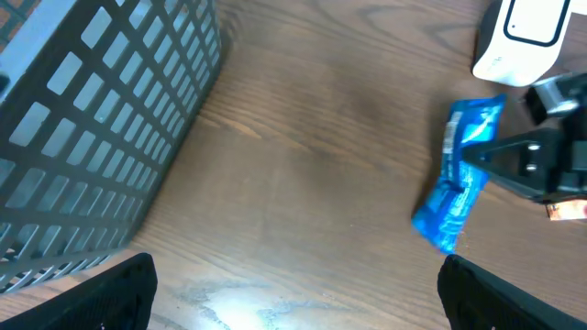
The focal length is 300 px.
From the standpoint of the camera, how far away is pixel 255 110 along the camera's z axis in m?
0.436

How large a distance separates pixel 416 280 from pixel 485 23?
15.17 inches

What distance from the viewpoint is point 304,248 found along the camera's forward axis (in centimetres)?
38.4

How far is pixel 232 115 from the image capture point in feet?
1.423

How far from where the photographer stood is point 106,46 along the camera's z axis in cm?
20.3

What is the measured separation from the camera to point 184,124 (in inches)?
15.41

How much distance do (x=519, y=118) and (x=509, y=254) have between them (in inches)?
7.78

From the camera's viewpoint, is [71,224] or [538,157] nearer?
[71,224]

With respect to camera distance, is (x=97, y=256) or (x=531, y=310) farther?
(x=97, y=256)

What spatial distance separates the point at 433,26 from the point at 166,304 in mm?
561

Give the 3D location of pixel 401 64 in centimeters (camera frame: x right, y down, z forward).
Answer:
(16.2, -15.6, 45.7)

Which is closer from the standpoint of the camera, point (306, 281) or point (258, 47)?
point (306, 281)

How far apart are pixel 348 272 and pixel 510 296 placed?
0.327 meters

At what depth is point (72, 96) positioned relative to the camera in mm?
191

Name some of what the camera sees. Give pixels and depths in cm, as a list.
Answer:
- scanner (523, 37): 39.2 cm
- packet (459, 174): 33.9 cm

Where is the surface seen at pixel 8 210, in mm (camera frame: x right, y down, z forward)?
(-175, 27, 179)

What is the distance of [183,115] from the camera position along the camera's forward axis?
0.375 meters

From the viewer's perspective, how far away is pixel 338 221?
0.393 meters
